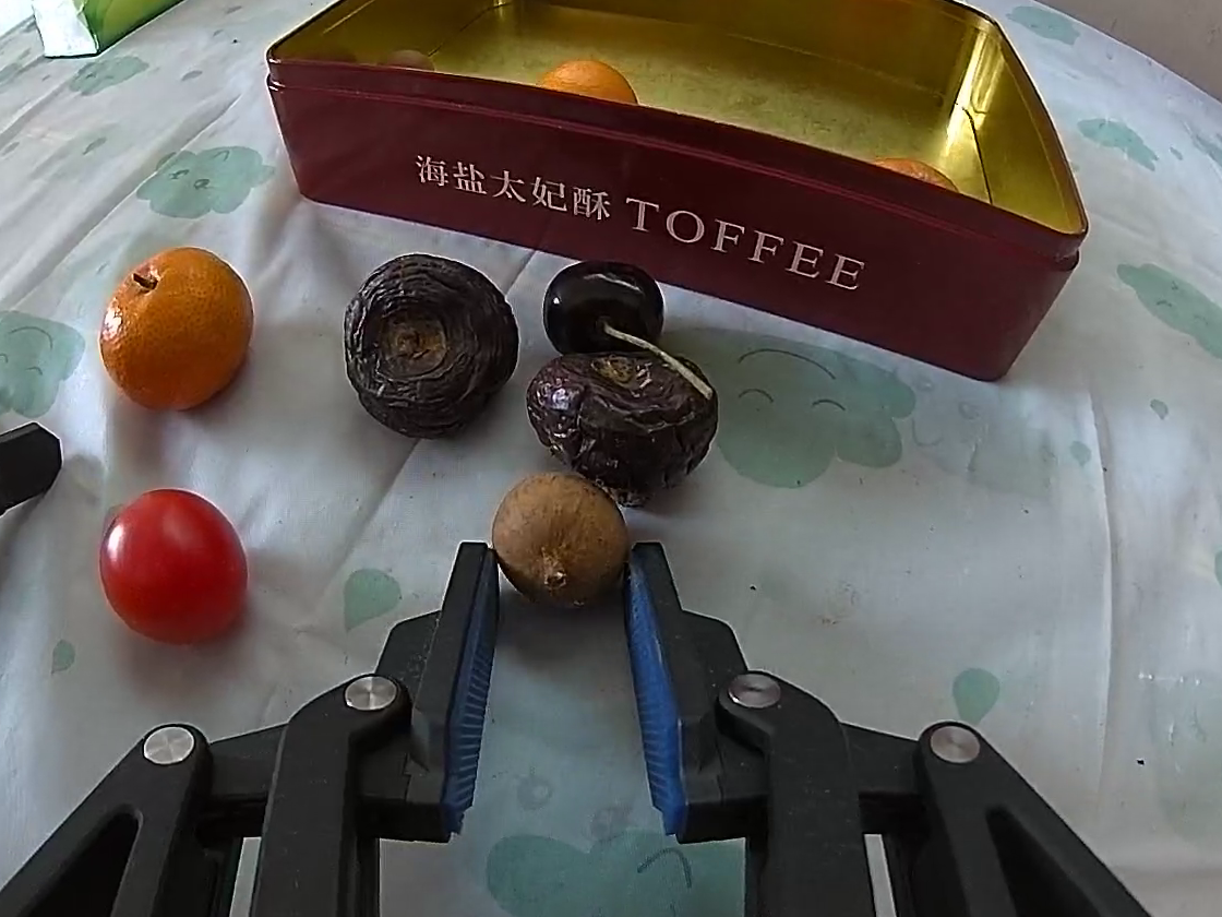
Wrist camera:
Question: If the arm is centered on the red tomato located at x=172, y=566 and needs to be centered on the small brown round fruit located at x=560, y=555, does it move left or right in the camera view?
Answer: right

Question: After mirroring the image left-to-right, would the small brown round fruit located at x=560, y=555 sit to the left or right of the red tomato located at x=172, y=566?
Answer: left

